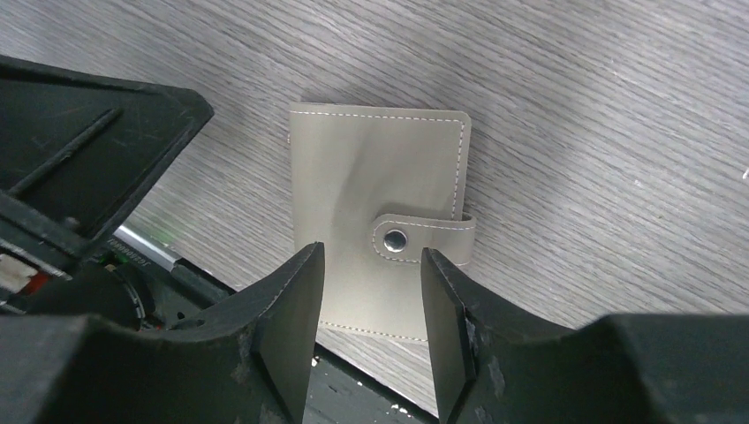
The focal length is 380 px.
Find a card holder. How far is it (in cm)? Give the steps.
Position in the image: (380, 185)
Opposite edges: (292, 221), (475, 227)
Apparent size = √((475 − 292)² + (227 − 221)²) = 183 px
True size ≈ 8.2 cm
Distance = focal length × true size / apparent size = 380 × 8.2 / 183 = 17.0 cm
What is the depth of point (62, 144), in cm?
11.6
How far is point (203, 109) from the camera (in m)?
0.155
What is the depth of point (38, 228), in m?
0.099
